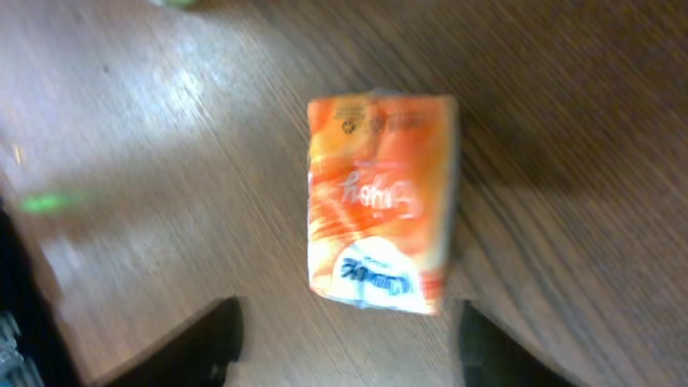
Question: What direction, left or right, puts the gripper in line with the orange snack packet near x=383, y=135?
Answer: Right.

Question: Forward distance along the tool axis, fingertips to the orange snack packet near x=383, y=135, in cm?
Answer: 4.3 cm.

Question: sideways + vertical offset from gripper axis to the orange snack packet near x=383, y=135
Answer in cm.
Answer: Right 1.4 cm, then up 4.0 cm.

